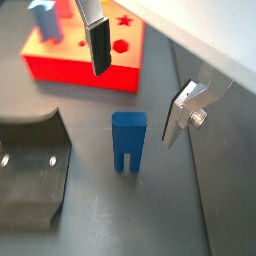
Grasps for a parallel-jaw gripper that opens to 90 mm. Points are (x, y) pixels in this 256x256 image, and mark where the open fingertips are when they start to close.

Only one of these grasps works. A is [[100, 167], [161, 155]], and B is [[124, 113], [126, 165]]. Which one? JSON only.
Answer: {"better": "B", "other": "slips"}

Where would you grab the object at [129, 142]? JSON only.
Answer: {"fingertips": [[99, 141], [155, 131]]}

